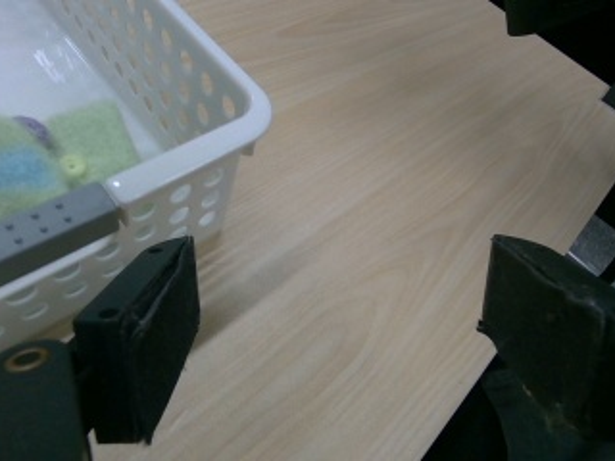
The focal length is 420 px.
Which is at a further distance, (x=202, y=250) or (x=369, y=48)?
(x=369, y=48)

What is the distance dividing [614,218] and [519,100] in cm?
98.8

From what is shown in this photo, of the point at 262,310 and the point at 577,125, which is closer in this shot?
the point at 262,310

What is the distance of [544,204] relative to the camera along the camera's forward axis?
29.1 cm

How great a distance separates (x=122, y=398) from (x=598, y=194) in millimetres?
357

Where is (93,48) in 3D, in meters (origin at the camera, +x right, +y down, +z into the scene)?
(-0.123, -0.105, 0.240)

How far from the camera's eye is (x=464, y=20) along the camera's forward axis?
1.363 ft

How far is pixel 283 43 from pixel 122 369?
0.299m

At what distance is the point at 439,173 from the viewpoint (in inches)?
11.00

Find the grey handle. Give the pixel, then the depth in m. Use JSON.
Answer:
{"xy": [8, 244], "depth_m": 0.099}

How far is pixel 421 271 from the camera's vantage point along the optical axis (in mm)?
231

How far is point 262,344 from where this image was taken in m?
0.186

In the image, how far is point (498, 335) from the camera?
0.091 meters

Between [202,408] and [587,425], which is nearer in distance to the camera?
[587,425]

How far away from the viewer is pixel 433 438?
182 millimetres

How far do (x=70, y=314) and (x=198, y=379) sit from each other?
0.193ft

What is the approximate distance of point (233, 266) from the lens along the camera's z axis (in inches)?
8.00

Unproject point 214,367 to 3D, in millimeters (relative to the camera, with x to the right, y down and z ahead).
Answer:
(-39, 58, 175)
